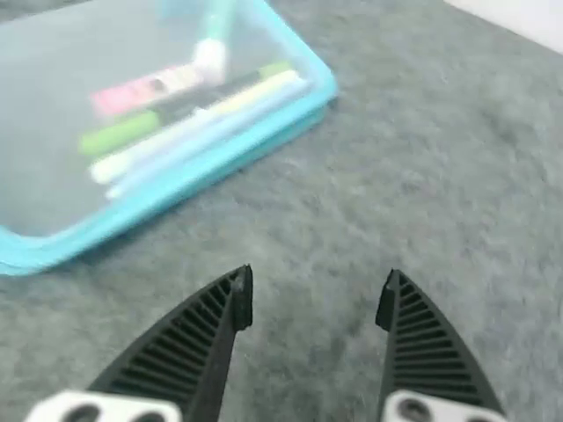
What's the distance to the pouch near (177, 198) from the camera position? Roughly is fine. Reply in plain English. 200 millimetres.
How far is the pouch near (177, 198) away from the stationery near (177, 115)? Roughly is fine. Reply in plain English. The distance is about 57 millimetres.
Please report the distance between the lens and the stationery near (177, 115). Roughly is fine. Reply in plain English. I'd estimate 229 millimetres.
